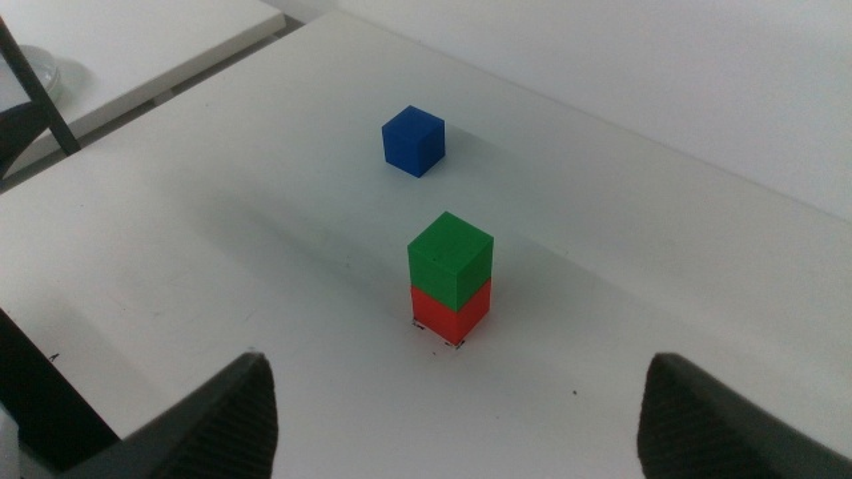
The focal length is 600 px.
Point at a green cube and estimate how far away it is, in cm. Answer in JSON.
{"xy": [450, 252], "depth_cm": 46.4}
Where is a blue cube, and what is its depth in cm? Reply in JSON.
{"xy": [413, 132], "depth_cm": 65.2}
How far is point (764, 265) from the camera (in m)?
0.58
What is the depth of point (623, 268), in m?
0.58
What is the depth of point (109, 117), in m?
0.79
